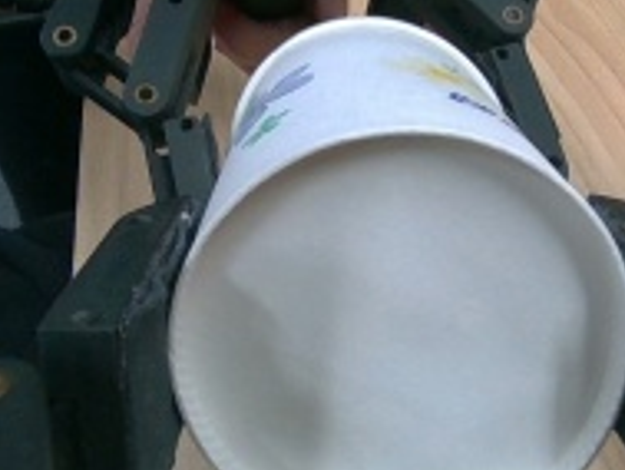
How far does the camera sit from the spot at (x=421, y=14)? 6.9 in
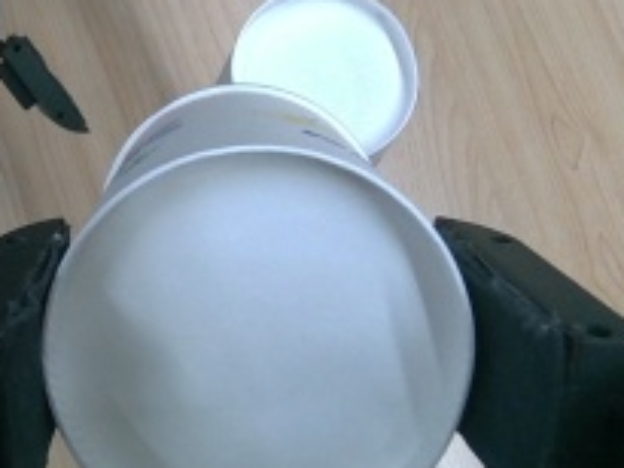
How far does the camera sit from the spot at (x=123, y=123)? 13.8 in
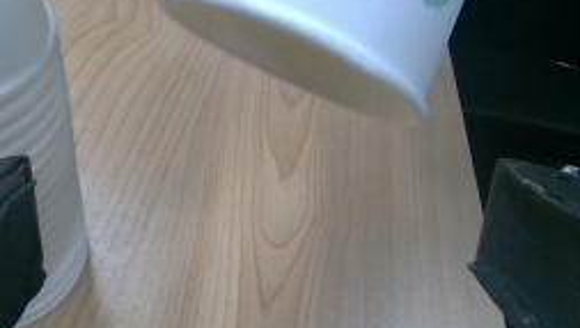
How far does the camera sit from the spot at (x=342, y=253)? 8.7 in
